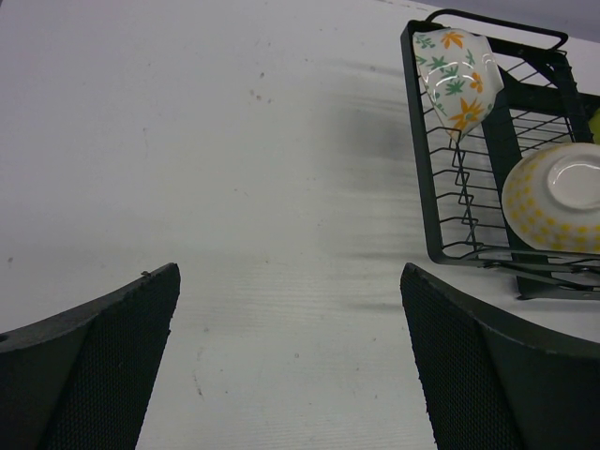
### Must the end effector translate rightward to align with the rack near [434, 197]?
Yes

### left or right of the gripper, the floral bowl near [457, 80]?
Right

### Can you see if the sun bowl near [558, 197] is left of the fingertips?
No

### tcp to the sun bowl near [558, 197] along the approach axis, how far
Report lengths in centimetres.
15.7 cm

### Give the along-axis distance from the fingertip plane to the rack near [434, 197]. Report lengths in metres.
0.150 m

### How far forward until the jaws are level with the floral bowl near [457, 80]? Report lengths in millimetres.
235 mm

